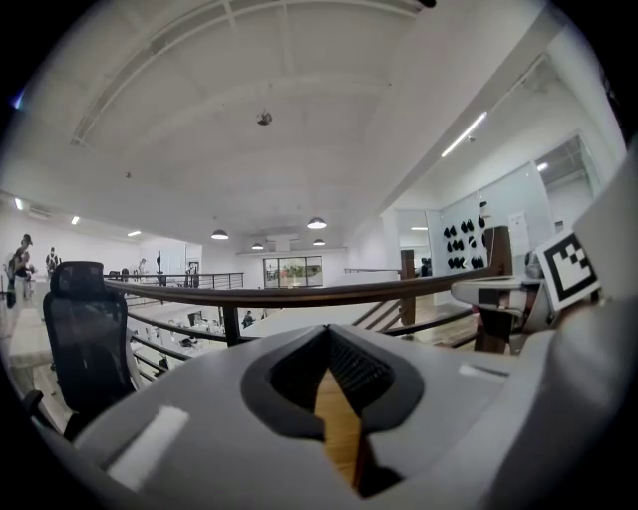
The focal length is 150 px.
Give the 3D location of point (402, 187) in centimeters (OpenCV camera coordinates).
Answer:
(114.9, -93.8, 187.8)

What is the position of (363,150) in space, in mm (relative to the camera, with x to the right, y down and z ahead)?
(901, -2196, 2771)

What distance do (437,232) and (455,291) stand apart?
158.71 inches

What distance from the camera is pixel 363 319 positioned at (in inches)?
75.43

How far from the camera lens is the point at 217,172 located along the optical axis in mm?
2811

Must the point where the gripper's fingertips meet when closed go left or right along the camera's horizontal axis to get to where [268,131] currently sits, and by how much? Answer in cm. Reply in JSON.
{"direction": "left", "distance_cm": 92.8}

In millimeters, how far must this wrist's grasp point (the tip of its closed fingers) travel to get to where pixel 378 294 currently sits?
533

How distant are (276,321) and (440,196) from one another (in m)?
4.426

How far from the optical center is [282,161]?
292.9 centimetres

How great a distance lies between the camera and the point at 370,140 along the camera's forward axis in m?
2.448

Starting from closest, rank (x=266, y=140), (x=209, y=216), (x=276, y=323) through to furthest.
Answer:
(x=276, y=323) → (x=266, y=140) → (x=209, y=216)

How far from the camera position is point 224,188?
134.31 inches

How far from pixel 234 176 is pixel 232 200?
1148 mm

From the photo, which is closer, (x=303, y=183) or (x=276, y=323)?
(x=276, y=323)

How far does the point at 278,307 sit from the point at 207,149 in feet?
11.146

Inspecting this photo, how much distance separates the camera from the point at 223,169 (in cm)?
278.2

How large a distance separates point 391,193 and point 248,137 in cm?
265.9

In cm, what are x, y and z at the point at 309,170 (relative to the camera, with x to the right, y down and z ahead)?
(-27.5, -199.6, 333.0)

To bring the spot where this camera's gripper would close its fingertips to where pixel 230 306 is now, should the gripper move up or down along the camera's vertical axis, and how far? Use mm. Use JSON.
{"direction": "down", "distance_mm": 177}

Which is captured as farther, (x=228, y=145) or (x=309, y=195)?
(x=309, y=195)

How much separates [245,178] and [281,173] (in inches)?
35.78

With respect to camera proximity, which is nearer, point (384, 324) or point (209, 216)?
point (384, 324)

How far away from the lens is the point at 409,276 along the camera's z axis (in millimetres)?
1918

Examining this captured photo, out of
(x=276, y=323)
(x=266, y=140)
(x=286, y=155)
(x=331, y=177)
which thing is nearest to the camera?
(x=276, y=323)

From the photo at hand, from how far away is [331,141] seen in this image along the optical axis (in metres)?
2.526

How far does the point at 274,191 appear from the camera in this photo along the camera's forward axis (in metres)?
3.952

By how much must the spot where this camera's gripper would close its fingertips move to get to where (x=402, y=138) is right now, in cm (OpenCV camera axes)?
(101.8, -151.0, 137.8)
